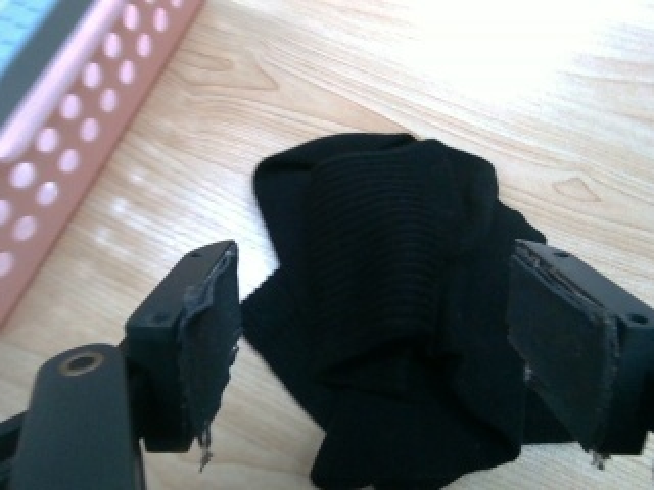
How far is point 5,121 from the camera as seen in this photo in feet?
0.405

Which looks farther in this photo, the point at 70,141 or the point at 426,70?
the point at 426,70

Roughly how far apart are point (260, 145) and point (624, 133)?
17.2cm

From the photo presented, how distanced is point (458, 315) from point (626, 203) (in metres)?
0.102

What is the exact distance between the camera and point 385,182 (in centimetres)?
16.4

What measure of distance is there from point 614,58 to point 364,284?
18.2 centimetres

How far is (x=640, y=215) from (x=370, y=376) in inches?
5.60

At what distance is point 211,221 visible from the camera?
19.1 cm

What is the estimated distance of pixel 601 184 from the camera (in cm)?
20.0

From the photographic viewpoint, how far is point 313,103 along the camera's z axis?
0.210m

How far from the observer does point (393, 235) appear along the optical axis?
6.13 inches

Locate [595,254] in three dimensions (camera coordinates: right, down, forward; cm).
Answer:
(11.7, 0.4, 19.0)

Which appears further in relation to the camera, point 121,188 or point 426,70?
point 426,70

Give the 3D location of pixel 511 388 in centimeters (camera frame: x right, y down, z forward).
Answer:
(6.8, 5.3, 16.2)

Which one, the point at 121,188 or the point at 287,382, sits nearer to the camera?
the point at 287,382

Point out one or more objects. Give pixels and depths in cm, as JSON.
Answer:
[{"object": "crumpled black ribbed-knit sock", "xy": [393, 307], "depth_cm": 15.3}, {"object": "pale wood-grain worktop", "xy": [554, 113], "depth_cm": 21.1}]

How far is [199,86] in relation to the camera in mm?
211

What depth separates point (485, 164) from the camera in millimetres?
190
